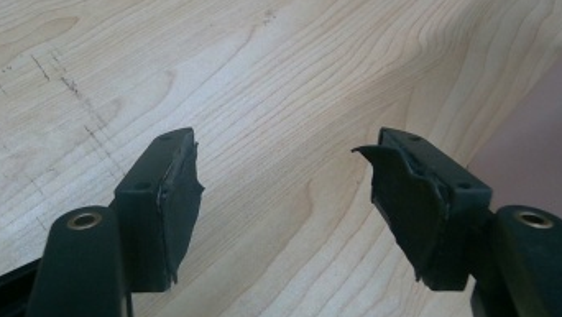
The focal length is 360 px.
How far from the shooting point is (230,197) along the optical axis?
17.7 centimetres

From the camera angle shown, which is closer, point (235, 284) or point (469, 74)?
point (235, 284)

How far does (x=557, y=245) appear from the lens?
66 millimetres

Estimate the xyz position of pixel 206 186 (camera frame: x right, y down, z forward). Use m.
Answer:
(-0.037, 0.014, 0.175)

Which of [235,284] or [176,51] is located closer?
[235,284]

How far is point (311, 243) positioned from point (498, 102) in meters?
0.183

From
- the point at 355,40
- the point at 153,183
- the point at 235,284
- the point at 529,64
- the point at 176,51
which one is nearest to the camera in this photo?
the point at 153,183

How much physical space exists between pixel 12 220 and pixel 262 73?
0.479ft

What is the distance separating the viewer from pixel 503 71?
278 mm

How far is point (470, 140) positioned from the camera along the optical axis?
23.9cm

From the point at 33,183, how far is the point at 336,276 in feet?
0.483

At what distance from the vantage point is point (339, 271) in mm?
178

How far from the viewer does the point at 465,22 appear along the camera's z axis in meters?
0.290

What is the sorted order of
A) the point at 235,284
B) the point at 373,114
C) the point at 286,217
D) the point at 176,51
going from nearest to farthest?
the point at 235,284 < the point at 286,217 < the point at 176,51 < the point at 373,114

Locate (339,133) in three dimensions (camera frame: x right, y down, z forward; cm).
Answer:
(3.4, -1.4, 21.1)

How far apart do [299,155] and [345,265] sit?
62 mm

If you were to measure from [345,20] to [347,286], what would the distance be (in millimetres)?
177

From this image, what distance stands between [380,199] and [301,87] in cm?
12.0

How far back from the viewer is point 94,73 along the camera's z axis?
182 mm

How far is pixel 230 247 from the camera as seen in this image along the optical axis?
0.549 ft

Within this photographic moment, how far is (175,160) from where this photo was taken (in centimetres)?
8.9

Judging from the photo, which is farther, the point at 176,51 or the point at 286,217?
the point at 176,51

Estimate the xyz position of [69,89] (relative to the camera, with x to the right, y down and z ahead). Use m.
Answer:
(-0.107, -0.035, 0.175)
